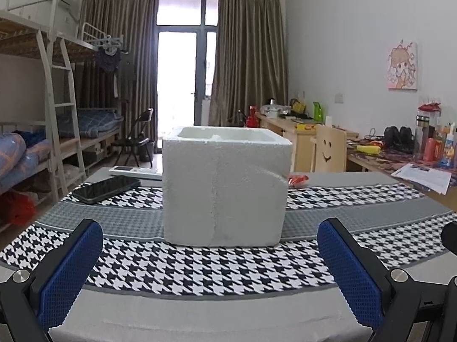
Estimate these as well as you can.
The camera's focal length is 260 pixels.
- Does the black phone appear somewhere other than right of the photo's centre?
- yes
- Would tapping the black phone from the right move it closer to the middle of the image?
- no
